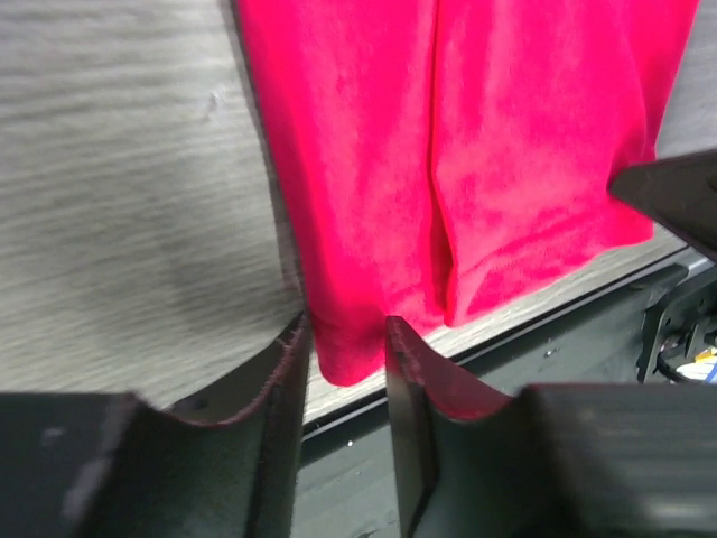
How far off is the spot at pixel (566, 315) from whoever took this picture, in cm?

roughly 24.1cm

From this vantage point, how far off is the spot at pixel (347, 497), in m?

roughly 0.195m

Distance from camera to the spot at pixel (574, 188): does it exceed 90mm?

yes

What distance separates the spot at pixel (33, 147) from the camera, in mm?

roughly 97mm

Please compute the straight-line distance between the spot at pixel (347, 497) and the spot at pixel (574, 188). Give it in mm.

roughly 166mm

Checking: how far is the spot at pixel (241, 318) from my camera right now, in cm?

roughly 13.8cm

